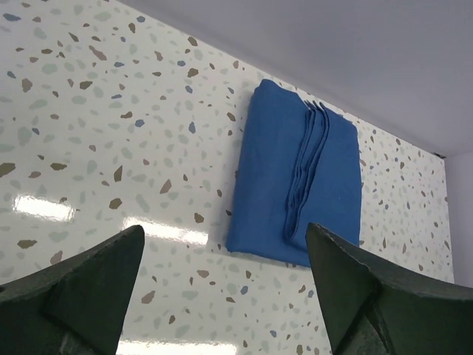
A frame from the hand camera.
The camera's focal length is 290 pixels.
Prompt: Robot self-check: advance 20 centimetres in gripper direction; still short of the blue cloth near [299, 179]? Reply YES or NO.
Response: YES

Prompt: If the gripper were to line up with the blue cloth near [299, 179], would it shift left or right?
Response: right

